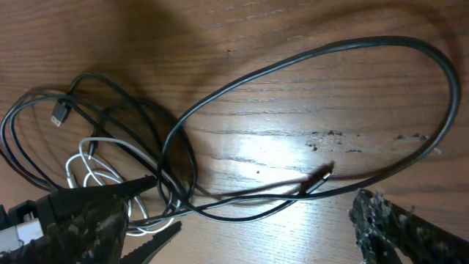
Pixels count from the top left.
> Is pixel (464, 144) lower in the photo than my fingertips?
No.
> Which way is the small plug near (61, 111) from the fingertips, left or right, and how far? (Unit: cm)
Left 19.6 centimetres.
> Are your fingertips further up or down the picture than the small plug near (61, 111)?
Down.
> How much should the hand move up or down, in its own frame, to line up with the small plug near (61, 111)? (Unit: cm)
Down 2.0 centimetres.
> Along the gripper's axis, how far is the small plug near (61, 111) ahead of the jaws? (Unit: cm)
About 18.1 centimetres.
